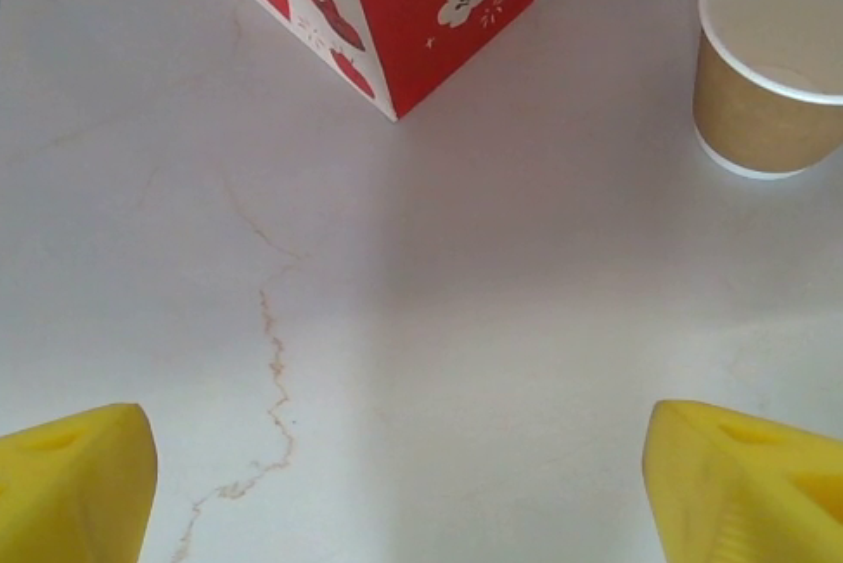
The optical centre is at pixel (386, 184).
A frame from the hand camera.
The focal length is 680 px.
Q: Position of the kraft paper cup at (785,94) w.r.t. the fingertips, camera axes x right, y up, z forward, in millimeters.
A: (139, 67, 146)
